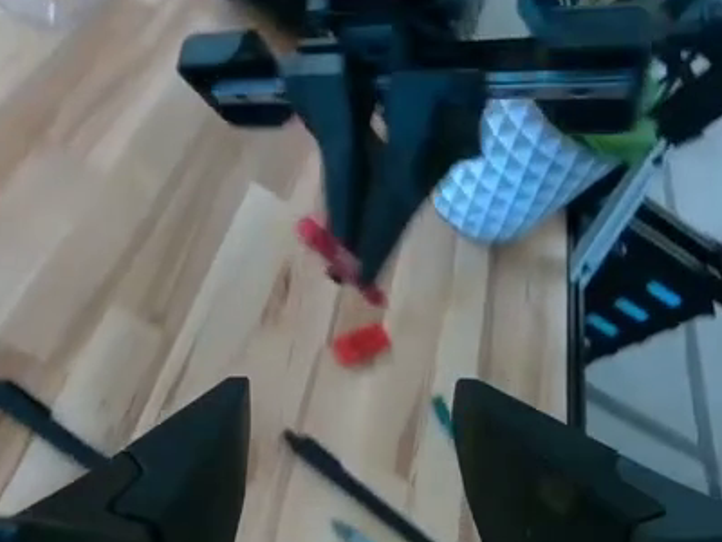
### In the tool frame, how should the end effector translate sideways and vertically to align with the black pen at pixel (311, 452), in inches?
left by 0.4 inches, then down by 6.0 inches

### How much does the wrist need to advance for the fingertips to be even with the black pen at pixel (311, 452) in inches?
approximately 8.4 inches

